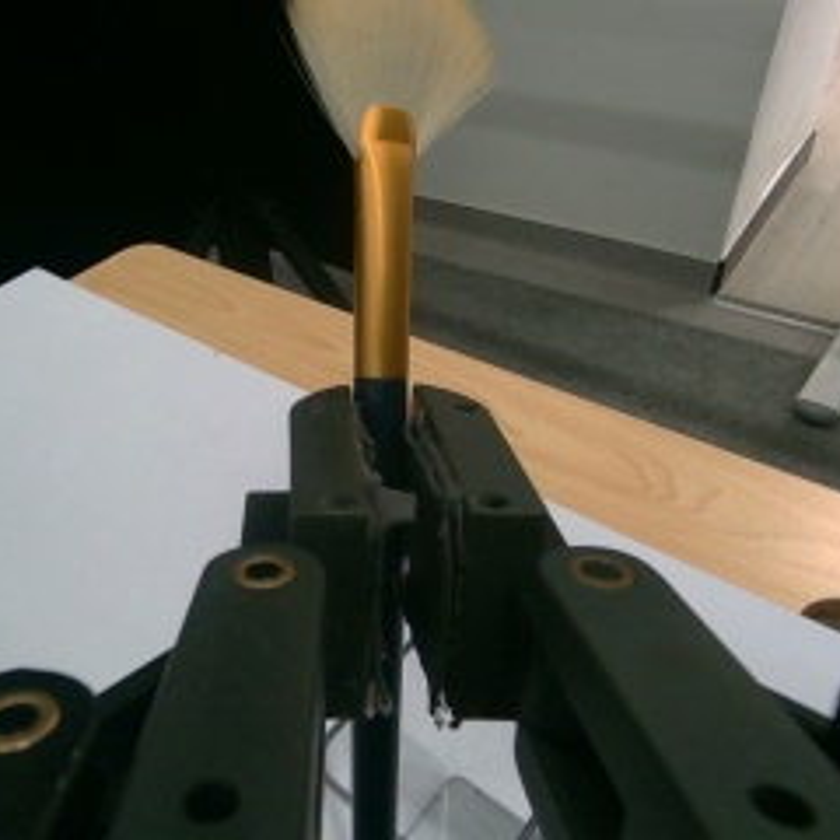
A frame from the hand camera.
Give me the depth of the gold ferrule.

9.5 cm

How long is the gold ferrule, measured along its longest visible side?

3.4 cm

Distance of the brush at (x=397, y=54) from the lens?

9.7 cm

